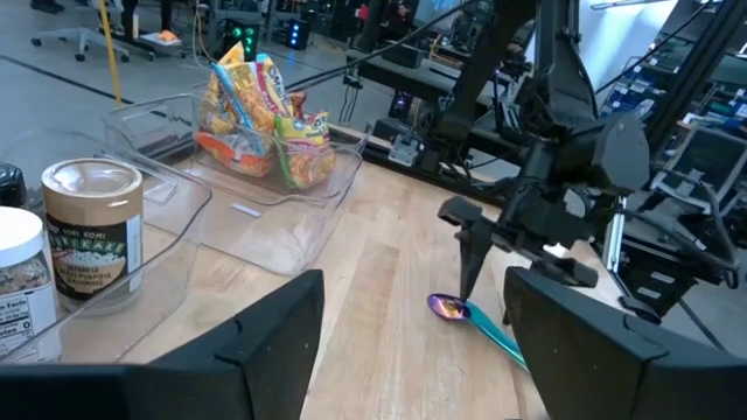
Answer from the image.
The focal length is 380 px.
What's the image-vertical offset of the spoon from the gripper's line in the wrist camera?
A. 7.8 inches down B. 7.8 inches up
A. 7.8 inches down
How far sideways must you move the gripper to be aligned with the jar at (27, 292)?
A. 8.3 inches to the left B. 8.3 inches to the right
A. 8.3 inches to the left
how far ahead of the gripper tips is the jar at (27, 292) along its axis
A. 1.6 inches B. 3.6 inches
B. 3.6 inches
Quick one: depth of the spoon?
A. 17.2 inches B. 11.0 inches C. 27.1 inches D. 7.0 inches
A. 17.2 inches
